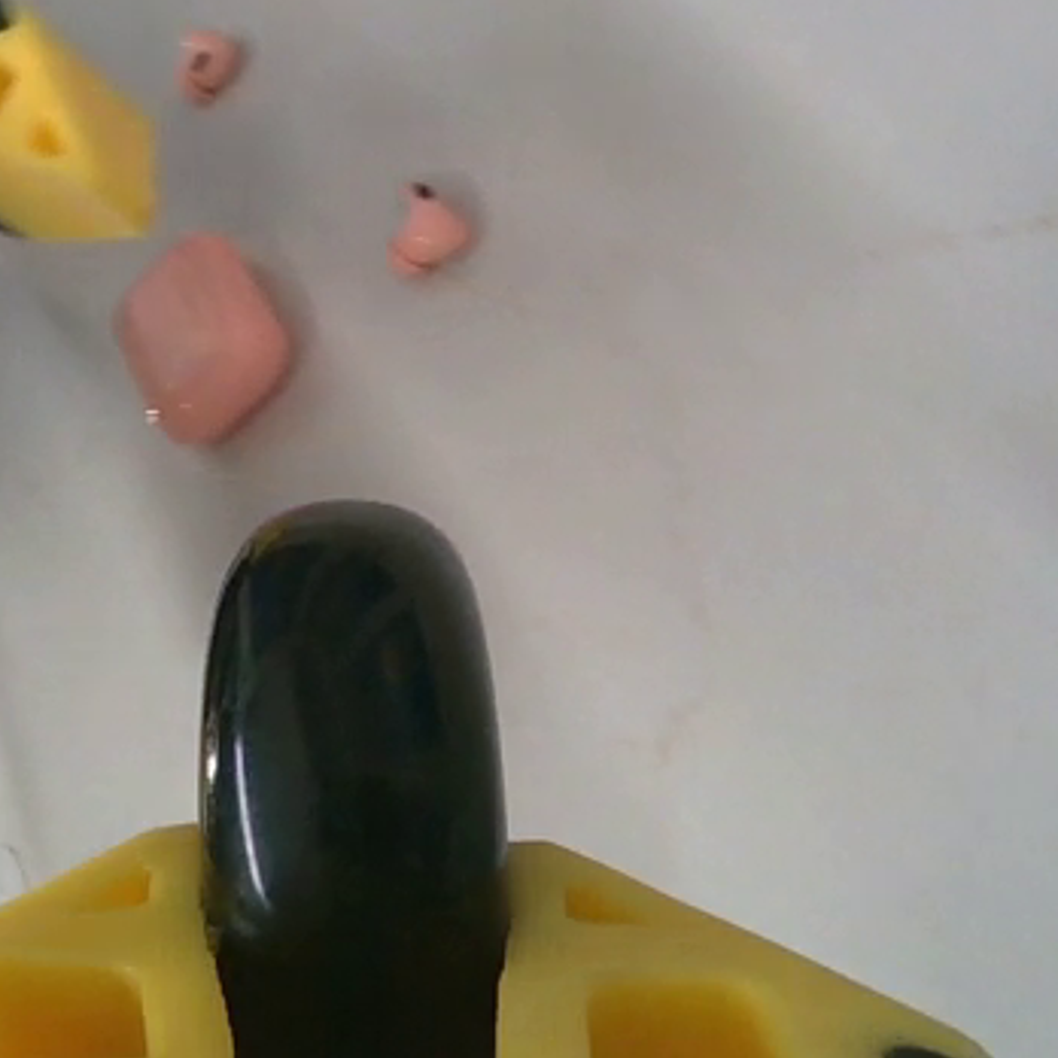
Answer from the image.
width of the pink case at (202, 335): 4.1 cm
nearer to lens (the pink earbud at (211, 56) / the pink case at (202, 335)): the pink case
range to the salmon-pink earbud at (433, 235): 29.1 cm
